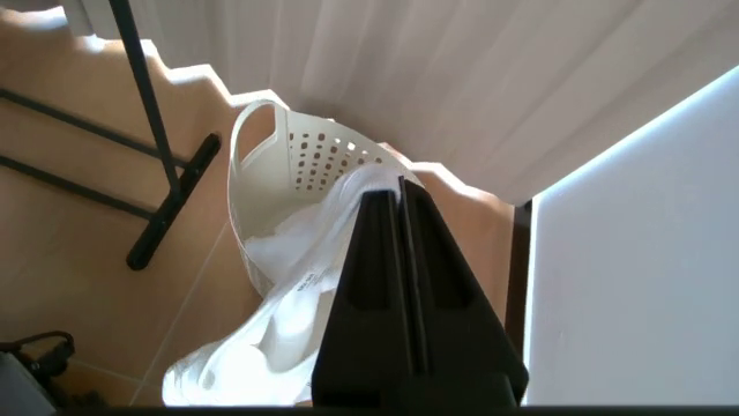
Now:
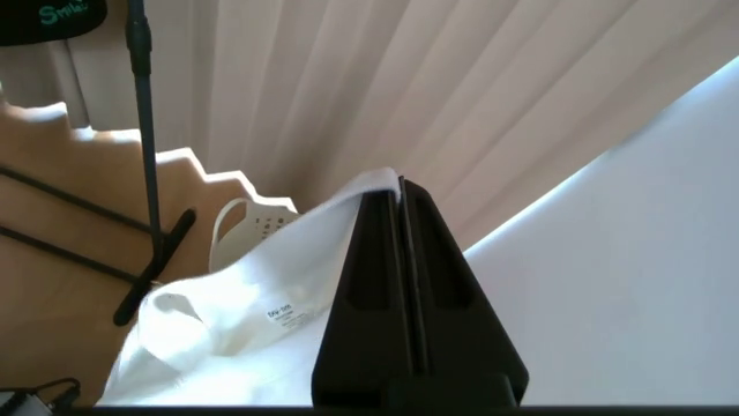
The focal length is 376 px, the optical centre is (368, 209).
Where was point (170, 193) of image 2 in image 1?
[190, 117]
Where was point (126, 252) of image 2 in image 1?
[141, 185]
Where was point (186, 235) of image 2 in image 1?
[209, 165]
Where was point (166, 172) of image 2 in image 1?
[184, 92]
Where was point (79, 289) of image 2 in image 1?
[87, 227]
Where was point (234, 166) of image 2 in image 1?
[263, 86]
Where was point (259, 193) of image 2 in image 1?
[293, 110]
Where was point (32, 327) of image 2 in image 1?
[36, 270]
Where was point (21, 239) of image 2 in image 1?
[20, 169]
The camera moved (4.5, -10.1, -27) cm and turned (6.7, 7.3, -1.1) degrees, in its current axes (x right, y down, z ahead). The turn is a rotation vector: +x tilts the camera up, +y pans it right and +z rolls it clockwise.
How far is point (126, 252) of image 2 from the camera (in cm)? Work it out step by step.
Same point in image 1: (141, 185)
Lens distortion: small
Without the rotation = (141, 185) rotated by (-6.7, -7.3, 1.1) degrees = (70, 224)
Parallax in x = 70 - 126 = -56 px
Pixels from centre = 70 - 368 = -298 px
Depth = (focal length * move right - pixels from centre * move ahead) / parallax = (376 * 4.5 - (-298) * (-27)) / (-56) = (1692 - 8046) / (-56) = -6354 / (-56) = 113.5 cm
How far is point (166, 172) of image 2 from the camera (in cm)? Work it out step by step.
Same point in image 1: (184, 92)
Lens distortion: small
Without the rotation = (184, 92) rotated by (-6.7, -7.3, 1.1) degrees = (129, 128)
Parallax in y = 128 - 172 = -44 px
Pixels from centre = 128 - 209 = -81 px
Depth = (focal length * move down - pixels from centre * move ahead) / parallax = (376 * (-10.1) - (-81) * (-27)) / (-44) = (-3797.6 - 2187) / (-44) = -5984.6 / (-44) = 136.0 cm
